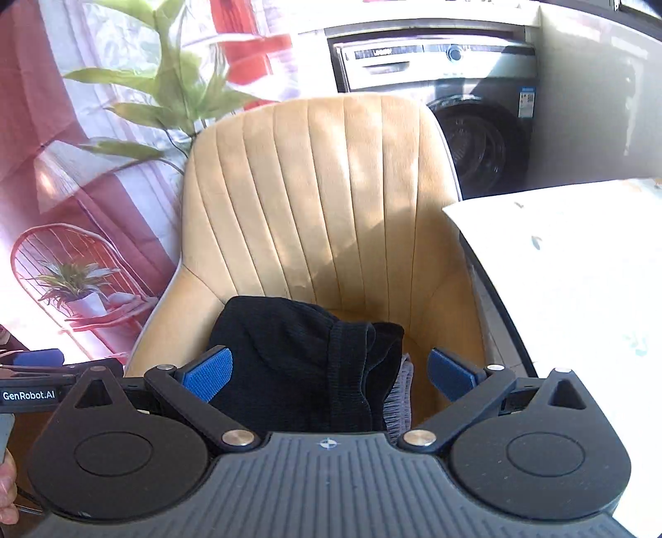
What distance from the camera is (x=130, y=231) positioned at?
0.559 m

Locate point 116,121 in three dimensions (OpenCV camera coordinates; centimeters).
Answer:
(-36.5, -25.9, 39.2)

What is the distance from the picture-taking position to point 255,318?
471mm

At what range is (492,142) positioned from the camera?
74.1 cm

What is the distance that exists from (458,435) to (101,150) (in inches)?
24.59

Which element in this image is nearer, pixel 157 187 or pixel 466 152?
pixel 157 187

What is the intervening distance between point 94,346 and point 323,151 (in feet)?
3.032

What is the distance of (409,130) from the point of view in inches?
15.52

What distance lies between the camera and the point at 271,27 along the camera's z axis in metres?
0.375

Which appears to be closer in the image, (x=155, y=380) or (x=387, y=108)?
(x=155, y=380)

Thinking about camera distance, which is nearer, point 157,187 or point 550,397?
point 550,397

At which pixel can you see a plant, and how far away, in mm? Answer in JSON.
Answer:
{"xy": [166, 87], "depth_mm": 390}

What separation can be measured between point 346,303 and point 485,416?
18.52 inches

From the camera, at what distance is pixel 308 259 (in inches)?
19.76

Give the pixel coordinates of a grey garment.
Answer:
(399, 393)

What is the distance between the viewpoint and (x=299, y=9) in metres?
0.405

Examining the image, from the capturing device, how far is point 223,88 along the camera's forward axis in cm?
42.8

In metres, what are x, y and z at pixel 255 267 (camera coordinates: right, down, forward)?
(-0.122, -0.007, 0.518)

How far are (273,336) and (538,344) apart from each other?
352 mm
